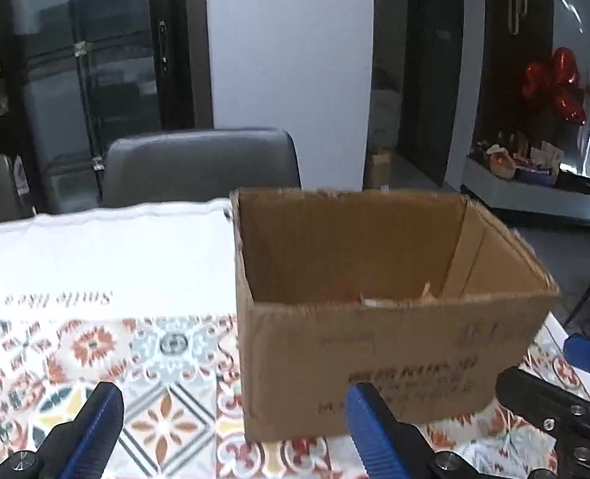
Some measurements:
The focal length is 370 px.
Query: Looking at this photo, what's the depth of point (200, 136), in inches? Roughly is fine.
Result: Approx. 26 in.
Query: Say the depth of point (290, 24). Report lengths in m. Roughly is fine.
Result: Approx. 1.16 m.
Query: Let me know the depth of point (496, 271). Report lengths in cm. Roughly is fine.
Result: Approx. 30 cm.
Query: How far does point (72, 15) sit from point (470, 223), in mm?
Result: Approx. 1496 mm.
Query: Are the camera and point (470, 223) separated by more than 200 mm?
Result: Yep.
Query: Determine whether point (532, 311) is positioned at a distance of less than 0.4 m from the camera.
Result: Yep.
